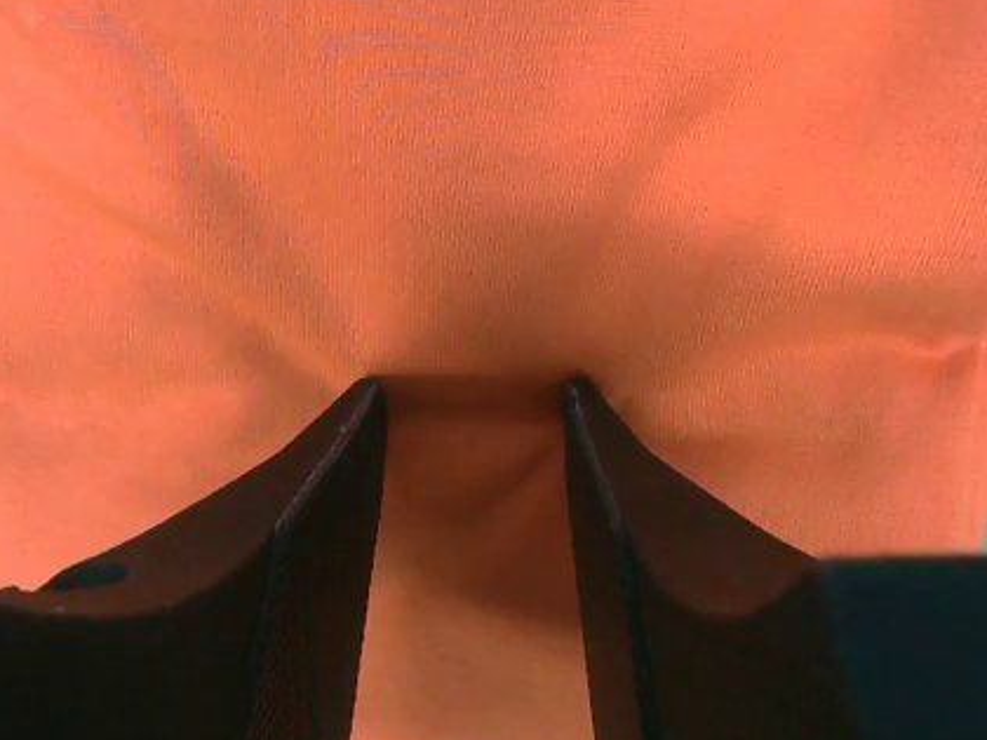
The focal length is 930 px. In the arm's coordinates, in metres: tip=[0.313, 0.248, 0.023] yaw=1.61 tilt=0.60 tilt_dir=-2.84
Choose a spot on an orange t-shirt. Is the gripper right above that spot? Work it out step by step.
Orange t-shirt: pixel (457, 64)
Spot straight below the gripper: (469, 401)
Gap right in the picture ≈ 0.001 m
Gap up in the picture ≈ 0.053 m
Picture right, in the arm's axes = (cos(yaw), sin(yaw)) = (cos(1.61), sin(1.61)) = (-0.039, 0.999)
Picture up, in the arm's axes = (-sin(yaw), cos(yaw)) = (-0.999, -0.039)
Move = gap right * picture right + gap up * picture up = 0.001 * (-0.039, 0.999) + 0.053 * (-0.999, -0.039) = (-0.053, -0.001) m
Goal = tip + move = (0.313, 0.248) + (-0.053, -0.001) = (0.260, 0.247) m
Length of the move = sqrt((-0.053)^2 + (-0.001)^2) = 0.053 m
Lined up (within 0.02 m)? 0.053 >= 0.02, so no
